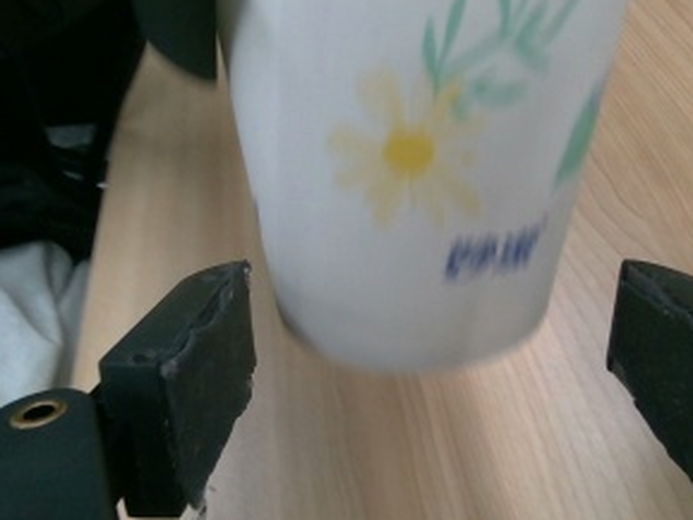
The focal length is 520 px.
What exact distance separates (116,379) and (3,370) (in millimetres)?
208

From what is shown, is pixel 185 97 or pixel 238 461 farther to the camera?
pixel 185 97

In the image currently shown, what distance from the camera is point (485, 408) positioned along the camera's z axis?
181 mm

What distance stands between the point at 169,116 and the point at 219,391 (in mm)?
280

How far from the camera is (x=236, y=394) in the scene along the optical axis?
0.091 metres

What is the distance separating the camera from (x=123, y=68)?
0.361m

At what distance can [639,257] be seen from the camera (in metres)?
0.201

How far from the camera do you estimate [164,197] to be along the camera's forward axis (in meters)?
0.284

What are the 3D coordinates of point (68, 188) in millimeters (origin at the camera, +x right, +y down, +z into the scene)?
(-159, -41, 313)

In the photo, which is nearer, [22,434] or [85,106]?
[22,434]

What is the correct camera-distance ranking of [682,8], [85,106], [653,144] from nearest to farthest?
[653,144]
[682,8]
[85,106]

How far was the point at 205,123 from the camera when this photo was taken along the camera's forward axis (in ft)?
1.034

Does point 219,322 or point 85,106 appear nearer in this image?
point 219,322

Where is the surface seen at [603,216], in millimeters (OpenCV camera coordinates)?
(111, -19, 216)

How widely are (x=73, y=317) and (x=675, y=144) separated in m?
0.306

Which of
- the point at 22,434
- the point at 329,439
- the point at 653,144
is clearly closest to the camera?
the point at 22,434

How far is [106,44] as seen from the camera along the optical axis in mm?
349

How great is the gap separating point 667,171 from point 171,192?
0.802 feet

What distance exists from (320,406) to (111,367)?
0.453 feet

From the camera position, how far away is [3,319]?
25.0cm

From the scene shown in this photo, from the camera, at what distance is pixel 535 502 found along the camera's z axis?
0.526ft

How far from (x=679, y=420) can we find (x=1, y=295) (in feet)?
0.920

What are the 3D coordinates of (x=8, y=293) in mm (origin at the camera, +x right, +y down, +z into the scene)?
(-168, 17, 274)
